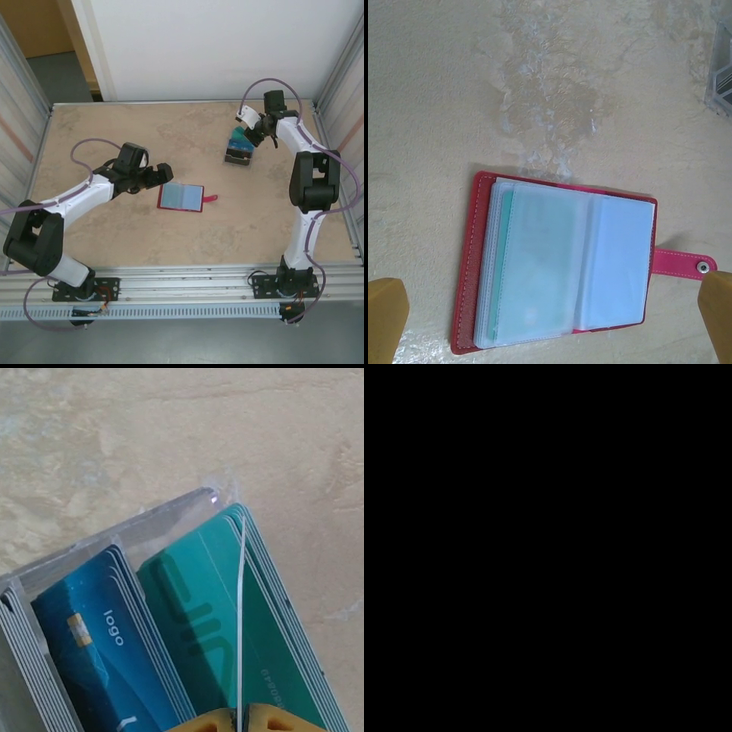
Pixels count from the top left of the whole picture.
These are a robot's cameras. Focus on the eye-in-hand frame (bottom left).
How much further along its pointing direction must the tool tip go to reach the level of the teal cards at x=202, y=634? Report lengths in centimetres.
3.6

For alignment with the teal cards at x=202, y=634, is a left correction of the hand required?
Yes.

